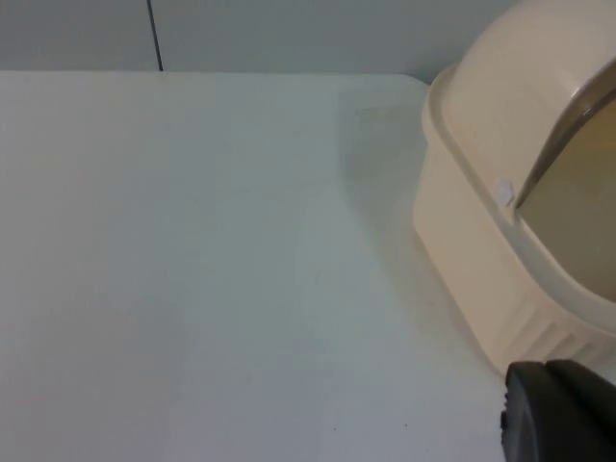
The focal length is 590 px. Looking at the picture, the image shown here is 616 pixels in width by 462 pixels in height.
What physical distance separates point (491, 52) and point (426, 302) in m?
0.213

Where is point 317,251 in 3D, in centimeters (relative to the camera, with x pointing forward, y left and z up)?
(53.1, -0.5, -0.9)

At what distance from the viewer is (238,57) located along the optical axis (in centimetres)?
64.1

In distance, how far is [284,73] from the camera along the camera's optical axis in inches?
26.15

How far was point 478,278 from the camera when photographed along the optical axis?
17.76 inches

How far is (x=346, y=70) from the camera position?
664 mm

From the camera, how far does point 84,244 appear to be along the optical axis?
0.519 metres

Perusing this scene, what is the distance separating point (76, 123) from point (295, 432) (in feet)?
1.258

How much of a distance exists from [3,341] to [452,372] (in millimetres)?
353

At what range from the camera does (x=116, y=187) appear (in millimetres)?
559

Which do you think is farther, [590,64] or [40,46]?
[40,46]

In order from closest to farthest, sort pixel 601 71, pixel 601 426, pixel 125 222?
pixel 601 426
pixel 601 71
pixel 125 222

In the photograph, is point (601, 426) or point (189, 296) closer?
point (601, 426)

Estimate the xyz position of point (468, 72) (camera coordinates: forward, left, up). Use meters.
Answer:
(0.409, -0.108, 0.116)

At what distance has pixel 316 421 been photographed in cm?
44.2

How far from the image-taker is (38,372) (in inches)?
17.72

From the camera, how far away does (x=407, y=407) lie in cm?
45.3

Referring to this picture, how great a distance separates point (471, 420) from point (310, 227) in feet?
0.704

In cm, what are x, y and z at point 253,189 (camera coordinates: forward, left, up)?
(56.9, 5.6, 5.1)

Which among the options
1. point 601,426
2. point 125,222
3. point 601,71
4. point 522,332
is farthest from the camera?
point 125,222

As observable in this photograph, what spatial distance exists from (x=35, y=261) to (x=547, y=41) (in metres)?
0.427

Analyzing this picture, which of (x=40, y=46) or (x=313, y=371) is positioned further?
(x=40, y=46)

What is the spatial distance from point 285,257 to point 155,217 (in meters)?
0.126
